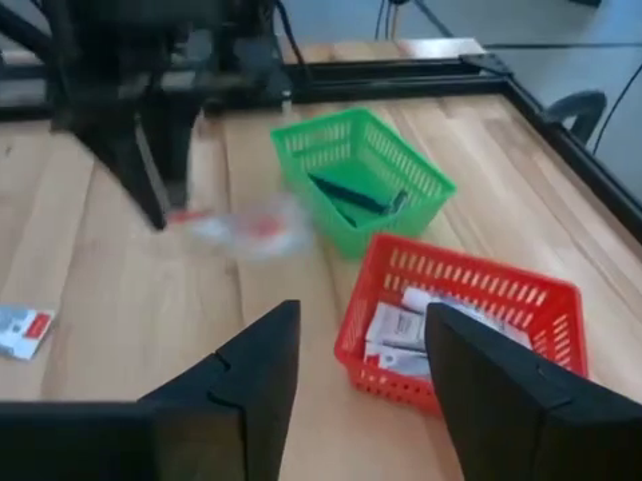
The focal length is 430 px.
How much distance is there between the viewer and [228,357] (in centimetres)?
7.2

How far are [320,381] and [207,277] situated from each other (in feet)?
0.425

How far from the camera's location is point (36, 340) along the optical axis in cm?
31.3

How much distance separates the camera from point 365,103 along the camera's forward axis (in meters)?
0.569

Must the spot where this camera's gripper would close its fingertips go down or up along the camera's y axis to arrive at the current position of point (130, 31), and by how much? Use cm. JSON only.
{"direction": "up", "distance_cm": 12.2}

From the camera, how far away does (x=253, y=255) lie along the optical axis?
382 mm

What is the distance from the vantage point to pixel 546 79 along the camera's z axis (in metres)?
2.500

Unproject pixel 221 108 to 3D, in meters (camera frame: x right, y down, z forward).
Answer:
(-0.121, -0.161, 0.535)

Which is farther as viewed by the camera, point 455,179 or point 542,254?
point 455,179

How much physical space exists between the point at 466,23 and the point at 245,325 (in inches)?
128.77

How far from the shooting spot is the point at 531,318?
0.327m

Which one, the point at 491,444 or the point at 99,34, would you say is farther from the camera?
the point at 99,34

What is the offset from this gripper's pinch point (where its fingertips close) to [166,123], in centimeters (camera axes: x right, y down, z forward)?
(-10.2, -8.6, 14.3)

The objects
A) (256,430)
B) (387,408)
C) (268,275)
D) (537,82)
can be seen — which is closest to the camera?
(256,430)

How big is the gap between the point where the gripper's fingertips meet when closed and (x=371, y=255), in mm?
203

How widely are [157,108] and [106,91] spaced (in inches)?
1.18

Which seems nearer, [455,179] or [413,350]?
[413,350]

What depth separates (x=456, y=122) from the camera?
1.799ft

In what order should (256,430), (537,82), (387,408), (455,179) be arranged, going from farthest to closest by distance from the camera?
(537,82) > (455,179) > (387,408) > (256,430)

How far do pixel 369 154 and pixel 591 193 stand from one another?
0.247 meters

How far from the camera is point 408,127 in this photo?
1.750 ft

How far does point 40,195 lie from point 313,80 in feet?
1.126

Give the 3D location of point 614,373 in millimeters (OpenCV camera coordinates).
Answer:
(221, 100, 319)

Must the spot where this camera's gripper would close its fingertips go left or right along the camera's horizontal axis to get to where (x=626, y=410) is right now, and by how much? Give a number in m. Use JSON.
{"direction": "right", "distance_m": 0.029}

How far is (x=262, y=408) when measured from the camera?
6.6cm

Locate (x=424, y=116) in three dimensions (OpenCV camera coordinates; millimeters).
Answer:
(133, -158, 552)

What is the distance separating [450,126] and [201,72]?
37.0 cm
